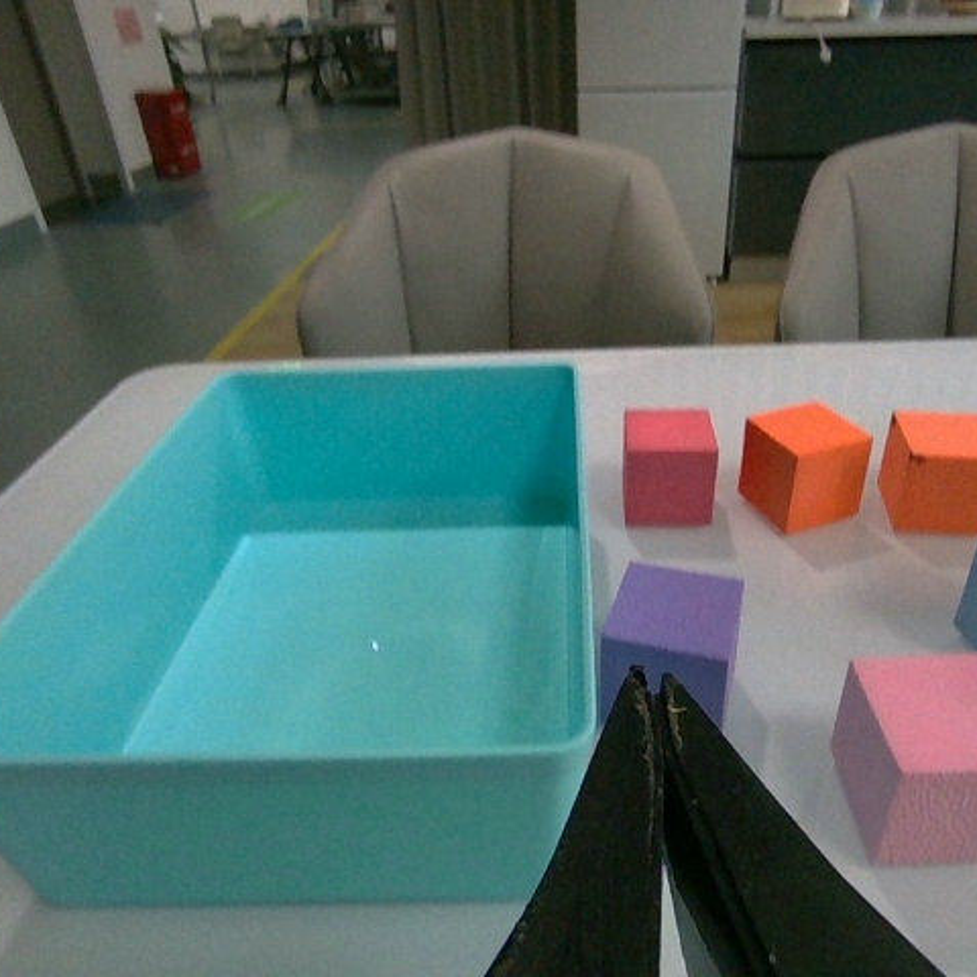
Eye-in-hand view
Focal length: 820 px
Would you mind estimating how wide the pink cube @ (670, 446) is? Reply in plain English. Best guess: 58 millimeters.
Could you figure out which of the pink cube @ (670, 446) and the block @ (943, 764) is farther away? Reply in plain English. The pink cube is more distant.
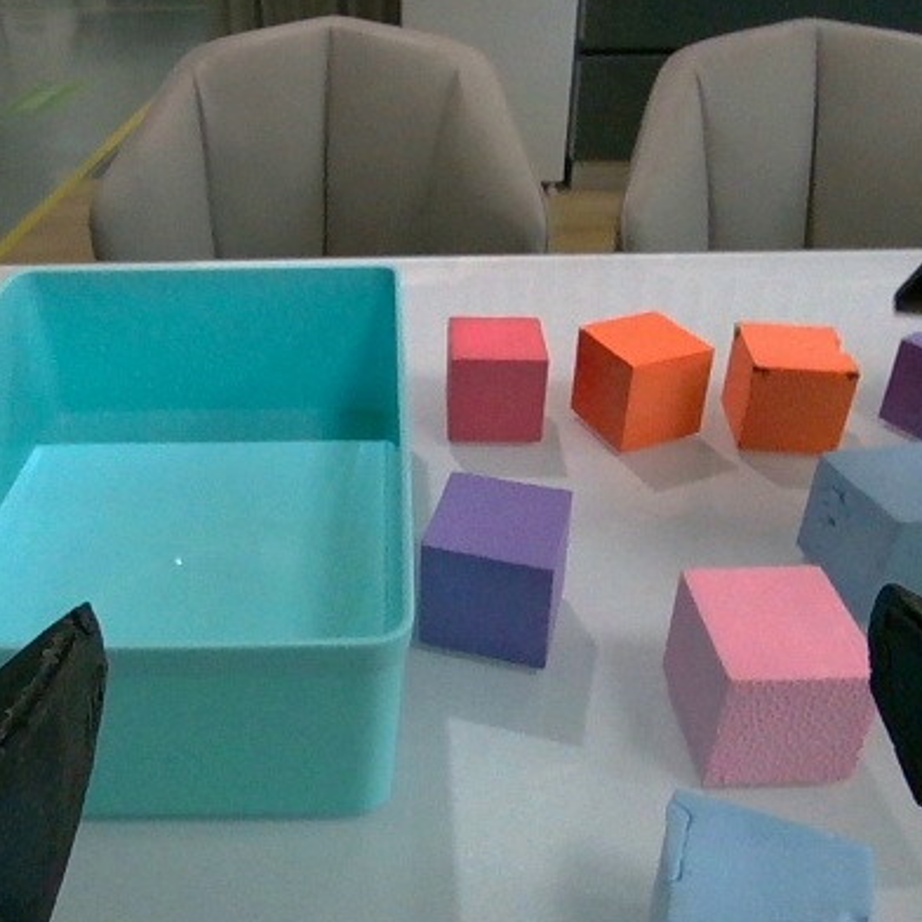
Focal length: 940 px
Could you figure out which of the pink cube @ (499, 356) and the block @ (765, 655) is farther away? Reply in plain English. The pink cube is more distant.
